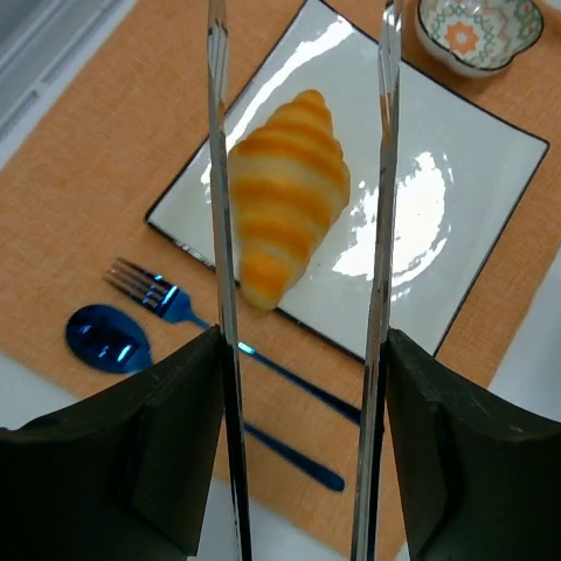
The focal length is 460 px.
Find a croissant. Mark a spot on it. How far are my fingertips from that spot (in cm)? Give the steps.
Where the fingertips would meet: pixel (305, 338), depth: about 14.9 cm
Croissant: pixel (289, 174), depth: about 28.4 cm
Ahead = object depth - fingertip depth = 28.4 - 14.9 = 13.5 cm
Right of the fingertips: about -1.6 cm
Down from the fingertips: about -8.4 cm
Distance = sqrt(ahead^2 + right^2 + down^2) = sqrt(13.5^2 + (-1.6)^2 + (-8.4)^2) = 16.0 cm
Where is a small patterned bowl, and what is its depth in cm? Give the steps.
Pixel: (476, 35)
Edges: (418, 38), (539, 38)
Apparent size = 539 - 418 = 121 px
Physical size: about 9.3 cm
Distance = focal length * physical size / apparent size = 460 * 9.3 / 121 = 35.4 cm
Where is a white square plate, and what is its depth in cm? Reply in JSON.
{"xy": [468, 164], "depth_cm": 34.3}
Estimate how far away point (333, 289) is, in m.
0.322
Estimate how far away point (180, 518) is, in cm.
10.0
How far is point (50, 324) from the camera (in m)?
0.297
